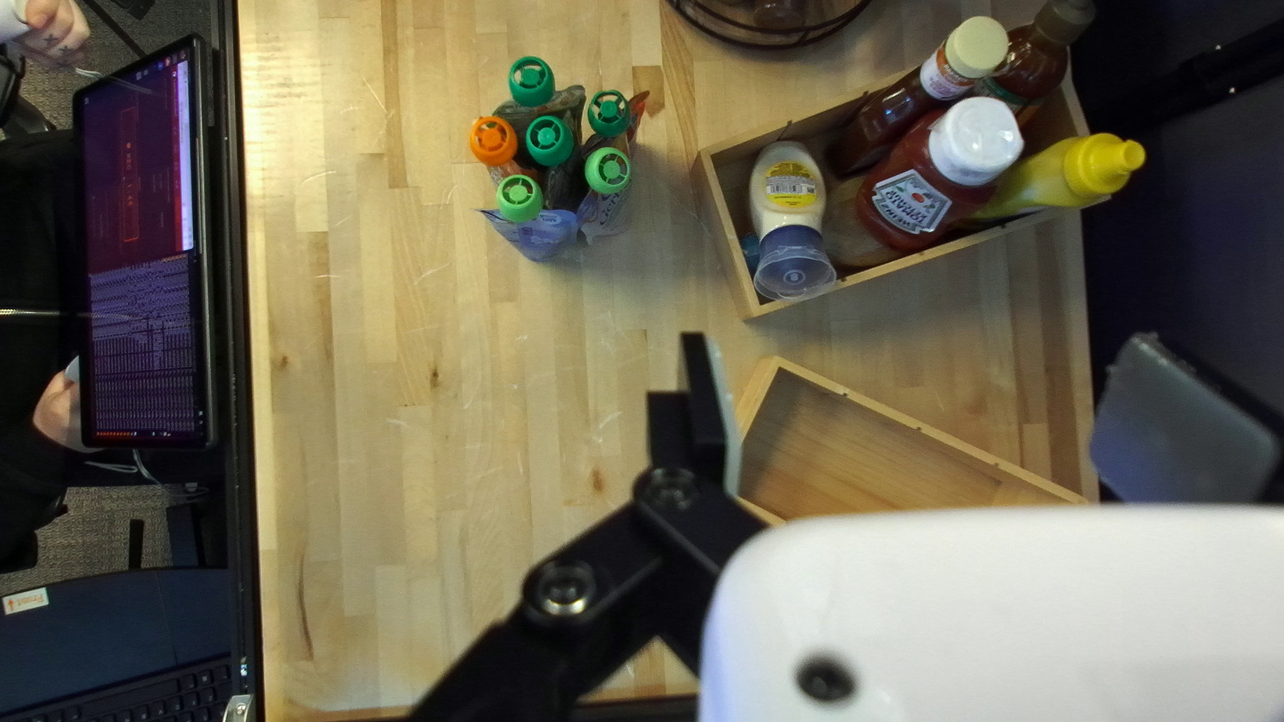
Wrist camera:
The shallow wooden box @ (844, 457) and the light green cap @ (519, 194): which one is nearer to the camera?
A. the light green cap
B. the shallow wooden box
A. the light green cap
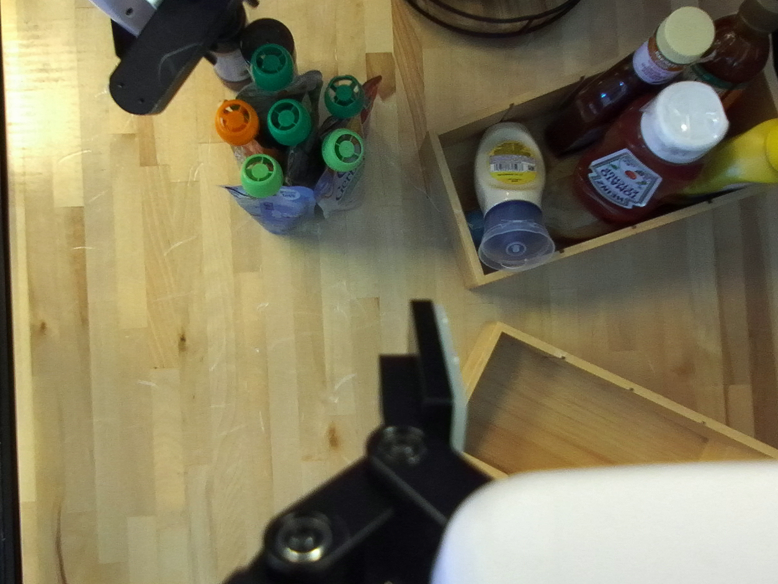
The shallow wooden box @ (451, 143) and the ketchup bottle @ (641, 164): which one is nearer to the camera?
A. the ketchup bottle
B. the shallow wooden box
A. the ketchup bottle
